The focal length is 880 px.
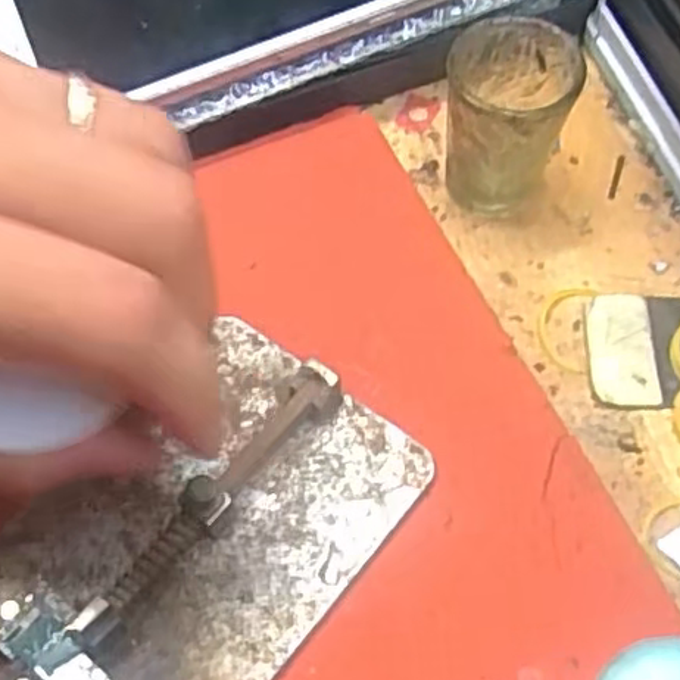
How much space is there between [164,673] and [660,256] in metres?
0.187

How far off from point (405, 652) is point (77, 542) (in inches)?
3.50

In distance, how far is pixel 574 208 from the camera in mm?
286

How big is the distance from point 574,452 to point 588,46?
14.9 cm

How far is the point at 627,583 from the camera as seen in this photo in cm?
22.0

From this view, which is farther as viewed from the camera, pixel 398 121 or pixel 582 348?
pixel 398 121

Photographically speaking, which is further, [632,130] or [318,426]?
[632,130]

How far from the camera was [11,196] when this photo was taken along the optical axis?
0.504ft

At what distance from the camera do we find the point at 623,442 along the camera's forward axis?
0.246 meters

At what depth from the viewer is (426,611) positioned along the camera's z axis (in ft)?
0.714

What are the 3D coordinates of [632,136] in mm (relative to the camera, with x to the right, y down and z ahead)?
(93, -64, 298)

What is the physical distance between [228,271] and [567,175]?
4.42 inches

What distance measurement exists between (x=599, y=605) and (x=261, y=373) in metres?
0.108

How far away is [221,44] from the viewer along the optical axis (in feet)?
0.912

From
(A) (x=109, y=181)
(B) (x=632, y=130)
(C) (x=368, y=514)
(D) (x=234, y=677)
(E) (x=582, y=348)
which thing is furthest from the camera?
(B) (x=632, y=130)

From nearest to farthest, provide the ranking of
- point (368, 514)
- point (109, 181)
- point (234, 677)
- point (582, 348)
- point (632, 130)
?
point (109, 181) < point (234, 677) < point (368, 514) < point (582, 348) < point (632, 130)

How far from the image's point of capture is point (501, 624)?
0.709 ft

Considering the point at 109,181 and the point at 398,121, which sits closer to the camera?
the point at 109,181

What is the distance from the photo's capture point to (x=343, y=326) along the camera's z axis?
262 mm

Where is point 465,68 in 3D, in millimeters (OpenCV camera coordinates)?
(36, -77, 266)

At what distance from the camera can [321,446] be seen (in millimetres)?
237

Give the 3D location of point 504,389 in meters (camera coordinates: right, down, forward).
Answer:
(0.046, 0.014, 0.250)
